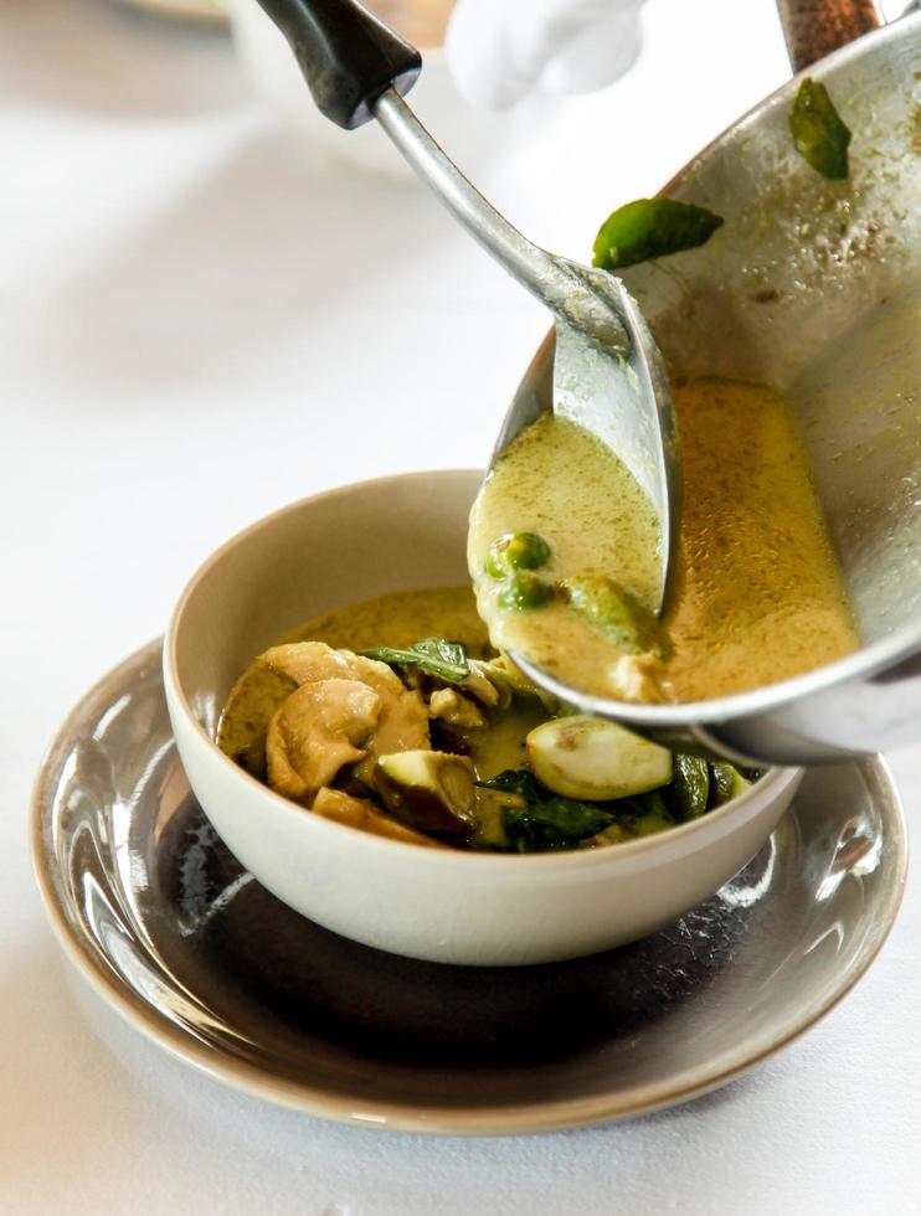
The sliced eggplant @ <596, 758> — how long is it?
[1] 1.3 inches
[2] 2.0 inches
[1] 1.3 inches

Tell me if the cream ceramic bowl @ <387, 869> would slide into a 8.3 inches opening without touching the sides.
[1] No
[2] Yes
[2] Yes

Judging by the image, how wide do you think the sliced eggplant @ <596, 758> is? Answer in inches.
0.7 inches.

Figure out the length of the dark ceramic saucer @ <417, 1010>.
[1] 6.9 inches
[2] 2.8 inches
[3] 4.4 inches
[4] 10.7 inches
[1] 6.9 inches

Estimate how far the sliced chicken piece @ <370, 674> lies from the cream ceramic bowl @ <387, 869> in the physical scene.
[1] 3.6 inches
[2] 5.7 inches
[1] 3.6 inches

